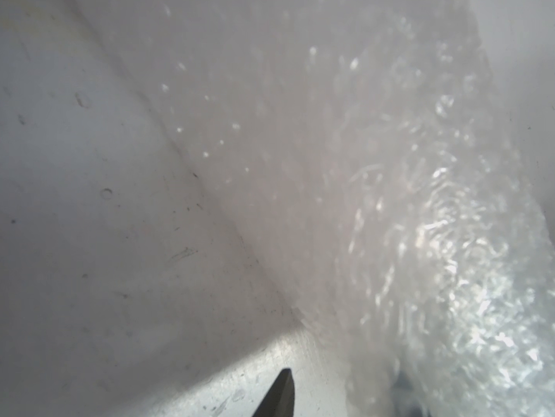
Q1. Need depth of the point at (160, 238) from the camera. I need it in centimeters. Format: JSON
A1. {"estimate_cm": 10.9}

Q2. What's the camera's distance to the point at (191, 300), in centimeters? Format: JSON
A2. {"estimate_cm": 11.3}

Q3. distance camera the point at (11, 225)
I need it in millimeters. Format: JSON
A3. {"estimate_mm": 96}

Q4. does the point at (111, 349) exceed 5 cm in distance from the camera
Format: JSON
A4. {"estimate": true}

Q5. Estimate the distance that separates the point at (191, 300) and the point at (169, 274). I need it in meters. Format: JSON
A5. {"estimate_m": 0.014}

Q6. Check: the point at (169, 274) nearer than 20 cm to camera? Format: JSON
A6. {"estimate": true}

